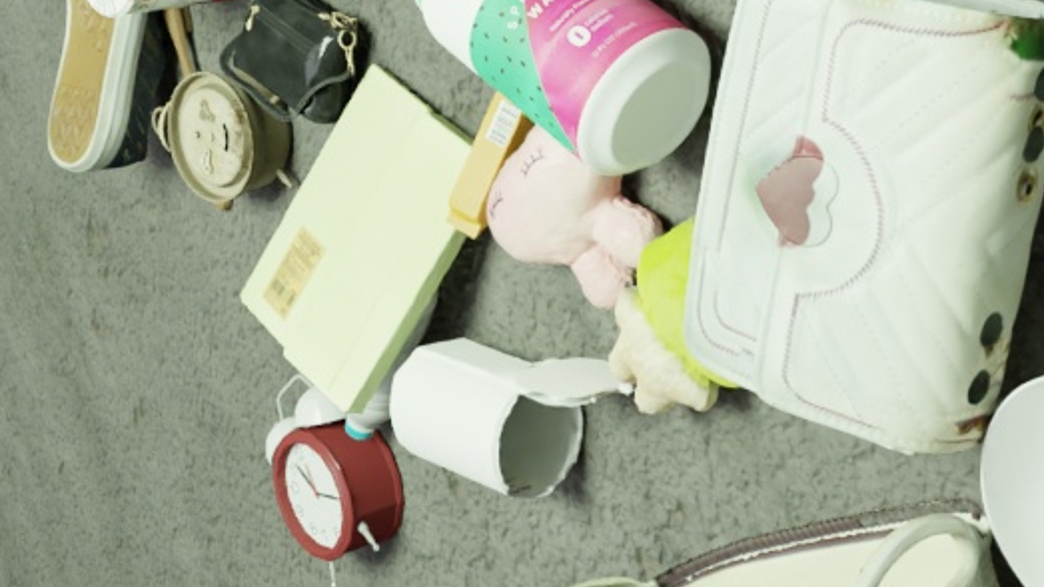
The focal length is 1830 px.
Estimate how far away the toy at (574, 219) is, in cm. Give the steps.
Edge pixels: (497, 174), (637, 263)
Physical size: about 9.3 cm
Size in the image = sqrt((637 - 497)^2 + (263 - 174)^2) = 166 px
Depth = focal length * physical size / size in the image = 1830 * 9.3 / 166 = 102.5 cm
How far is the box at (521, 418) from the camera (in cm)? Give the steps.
Edge pixels: (406, 359), (624, 390)
Physical size: about 12.9 cm
Size in the image = sqrt((624 - 406)^2 + (390 - 359)^2) = 220 px
Depth = focal length * physical size / size in the image = 1830 * 12.9 / 220 = 107.3 cm
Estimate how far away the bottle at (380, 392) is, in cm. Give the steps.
Edge pixels: (436, 301), (348, 435)
Physical size: about 10.5 cm
Size in the image = sqrt((436 - 348)^2 + (435 - 301)^2) = 160 px
Depth = focal length * physical size / size in the image = 1830 * 10.5 / 160 = 120.1 cm
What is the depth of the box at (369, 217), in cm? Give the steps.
Edge pixels: (443, 118), (294, 368)
Physical size: about 18.5 cm
Size in the image = sqrt((443 - 294)^2 + (368 - 118)^2) = 291 px
Depth = focal length * physical size / size in the image = 1830 * 18.5 / 291 = 116.3 cm
